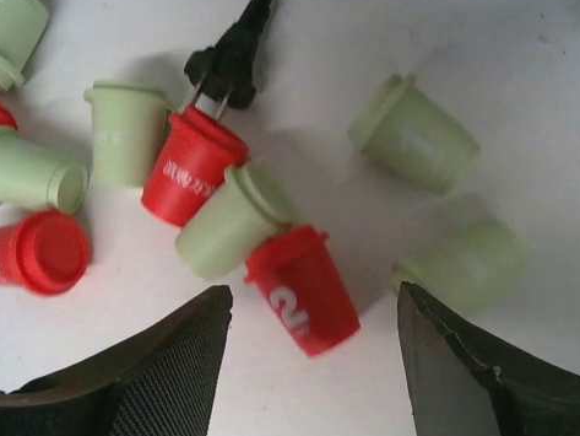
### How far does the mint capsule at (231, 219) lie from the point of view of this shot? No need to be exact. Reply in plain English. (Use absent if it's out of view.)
It's roughly 18 cm from the lens.

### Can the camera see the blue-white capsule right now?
nope

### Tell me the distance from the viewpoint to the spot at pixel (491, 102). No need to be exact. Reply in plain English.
20 cm from the camera.

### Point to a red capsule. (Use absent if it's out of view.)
(301, 288)

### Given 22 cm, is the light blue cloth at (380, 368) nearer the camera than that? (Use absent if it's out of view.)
absent

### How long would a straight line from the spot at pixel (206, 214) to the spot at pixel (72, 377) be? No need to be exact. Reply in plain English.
Best guess: 11 cm.

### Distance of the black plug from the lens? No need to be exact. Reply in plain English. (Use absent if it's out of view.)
It's 20 cm away.

